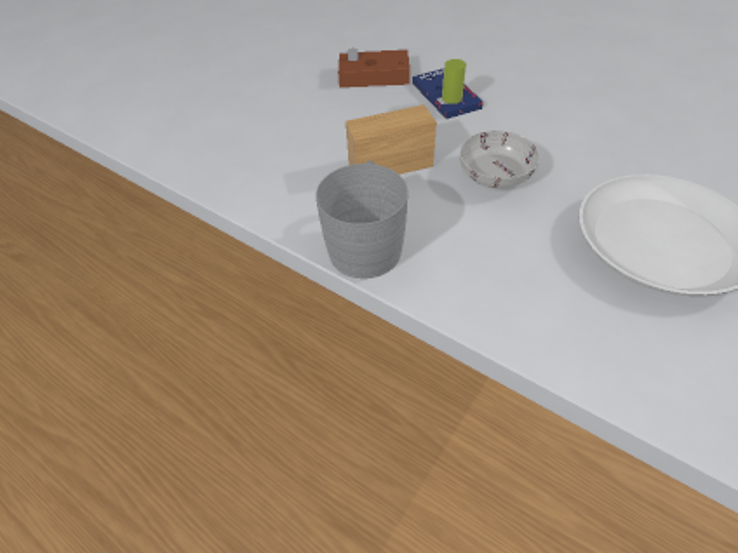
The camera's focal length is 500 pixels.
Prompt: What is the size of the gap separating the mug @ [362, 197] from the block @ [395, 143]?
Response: Approx. 4 cm

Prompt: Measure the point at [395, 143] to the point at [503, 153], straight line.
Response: Approx. 13 cm

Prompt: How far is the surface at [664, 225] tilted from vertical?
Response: Approx. 90°

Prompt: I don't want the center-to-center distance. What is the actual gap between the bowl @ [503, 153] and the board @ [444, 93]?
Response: Approx. 8 cm

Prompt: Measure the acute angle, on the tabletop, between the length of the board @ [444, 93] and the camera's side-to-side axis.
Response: Approx. 67°

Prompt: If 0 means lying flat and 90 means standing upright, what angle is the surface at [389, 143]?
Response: Approx. 89°

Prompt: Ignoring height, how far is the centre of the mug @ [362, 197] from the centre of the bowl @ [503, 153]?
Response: Approx. 18 cm

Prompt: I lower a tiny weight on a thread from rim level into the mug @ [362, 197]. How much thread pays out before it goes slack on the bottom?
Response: Approx. 7 cm

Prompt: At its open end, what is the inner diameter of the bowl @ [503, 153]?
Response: Approx. 8 cm

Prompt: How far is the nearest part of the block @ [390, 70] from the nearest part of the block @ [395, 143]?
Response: Approx. 14 cm

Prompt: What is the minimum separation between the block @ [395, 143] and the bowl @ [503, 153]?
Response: Approx. 3 cm

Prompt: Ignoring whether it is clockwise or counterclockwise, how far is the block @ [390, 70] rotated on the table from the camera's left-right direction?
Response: Approx. 0°

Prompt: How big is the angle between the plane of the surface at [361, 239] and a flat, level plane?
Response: Approx. 88°

